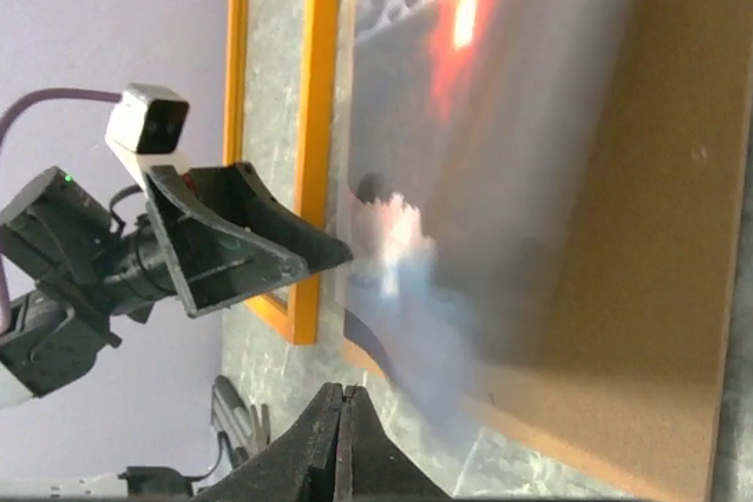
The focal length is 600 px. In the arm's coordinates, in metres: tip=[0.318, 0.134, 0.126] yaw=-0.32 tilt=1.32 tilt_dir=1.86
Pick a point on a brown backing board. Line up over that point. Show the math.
Brown backing board: pixel (611, 405)
Where the gripper would land: (673, 384)
Gap right in the picture ≈ -0.027 m
Gap up in the picture ≈ -0.010 m
Picture right, in the arm's axes = (cos(yaw), sin(yaw)) = (cos(-0.32), sin(-0.32)) = (0.949, -0.315)
Picture up, in the arm's axes = (-sin(yaw), cos(yaw)) = (0.315, 0.949)
Move = gap right · picture right + gap up · picture up = -0.027 · (0.949, -0.315) + (-0.010) · (0.315, 0.949) = (-0.029, -0.001) m
Target = tip + move = (0.318, 0.134) + (-0.029, -0.001) = (0.289, 0.133) m
Distance to move = √((-0.029)² + (-0.001)²) = 0.029 m
Lined up before moving (within 0.02 m)? 0.029 ≥ 0.02, so no
